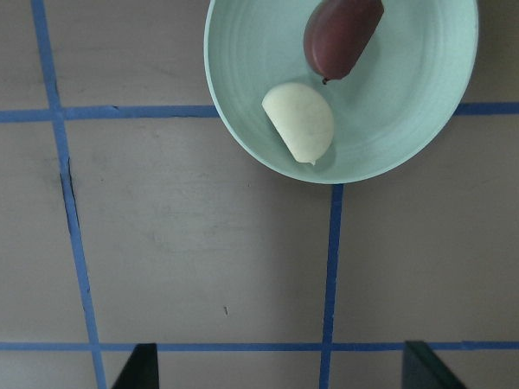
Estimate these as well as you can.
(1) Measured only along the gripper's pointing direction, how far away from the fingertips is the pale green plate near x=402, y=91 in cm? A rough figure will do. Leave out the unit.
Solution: 17
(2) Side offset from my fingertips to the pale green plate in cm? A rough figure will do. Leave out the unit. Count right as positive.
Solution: 11
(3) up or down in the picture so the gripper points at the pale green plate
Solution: up
